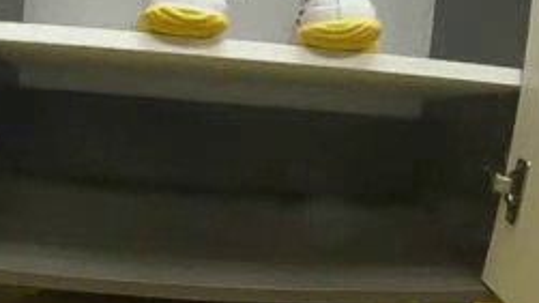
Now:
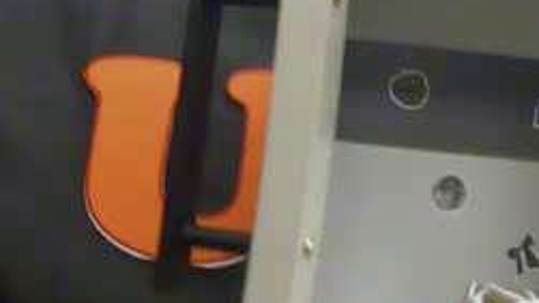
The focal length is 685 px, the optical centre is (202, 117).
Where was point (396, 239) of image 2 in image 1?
out of view
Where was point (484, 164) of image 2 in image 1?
out of view
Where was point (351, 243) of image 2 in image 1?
out of view
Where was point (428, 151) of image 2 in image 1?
out of view
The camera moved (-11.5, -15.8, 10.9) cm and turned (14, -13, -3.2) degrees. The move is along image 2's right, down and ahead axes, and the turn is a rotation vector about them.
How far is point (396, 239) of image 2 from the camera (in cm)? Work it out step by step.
In image 1: out of view, so can't triangulate
Depth by eye: about 69.4 cm
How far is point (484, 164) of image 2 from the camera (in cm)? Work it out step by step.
In image 1: out of view, so can't triangulate
Depth by eye: about 68.0 cm
